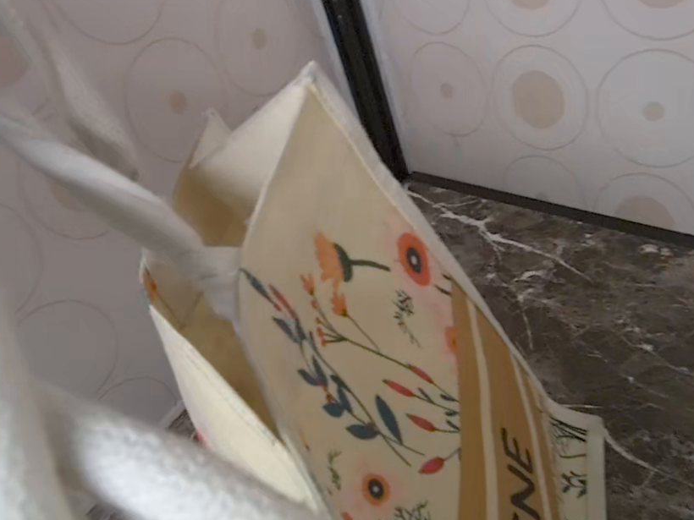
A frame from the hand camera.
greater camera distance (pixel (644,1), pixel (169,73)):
Pixel (169,73)
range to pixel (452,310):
24.9 centimeters
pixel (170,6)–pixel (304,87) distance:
37.6 centimeters
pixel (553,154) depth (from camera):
60.1 centimeters
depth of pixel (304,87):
22.6 centimeters
